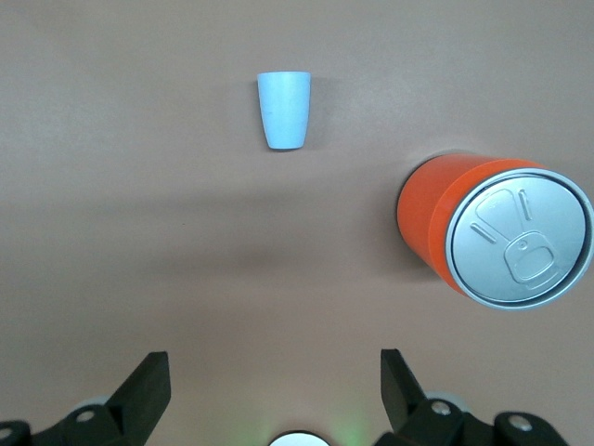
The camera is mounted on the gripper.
Prompt: Depth to point 3,228, please.
Response: 63.7 centimetres

Prompt: Can you tell how far point 56,174 is from the camera?
Response: 61.2 centimetres

Prompt: the camera and point 400,143 more than 100 centimetres apart? (Y/N)
Response: N

Prompt: Not the pixel distance, the real one: how far is point 56,174 from point 38,419?
Response: 51.0 centimetres

Prompt: Let me know the depth of point 535,298.
Response: 41.9 centimetres

Prompt: how far away is point 192,155 from the camera in this shot
Response: 59.8 centimetres

